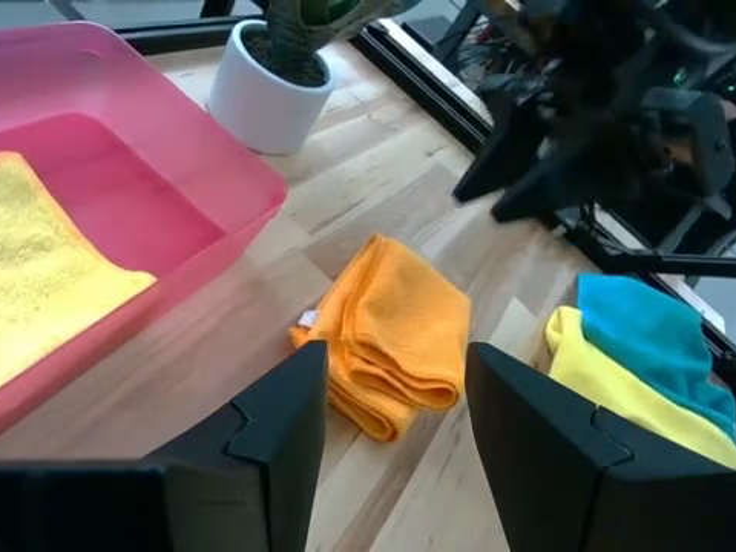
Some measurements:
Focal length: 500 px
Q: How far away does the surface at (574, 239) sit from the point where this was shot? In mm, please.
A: Roughly 681 millimeters
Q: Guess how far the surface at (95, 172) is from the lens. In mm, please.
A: Roughly 350 millimeters
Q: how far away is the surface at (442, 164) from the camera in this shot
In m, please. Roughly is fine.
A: Roughly 0.63 meters
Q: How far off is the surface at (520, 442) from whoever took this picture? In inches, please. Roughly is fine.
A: Roughly 3 inches
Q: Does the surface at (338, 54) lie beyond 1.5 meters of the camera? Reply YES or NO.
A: NO
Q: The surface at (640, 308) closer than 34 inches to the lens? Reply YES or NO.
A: YES
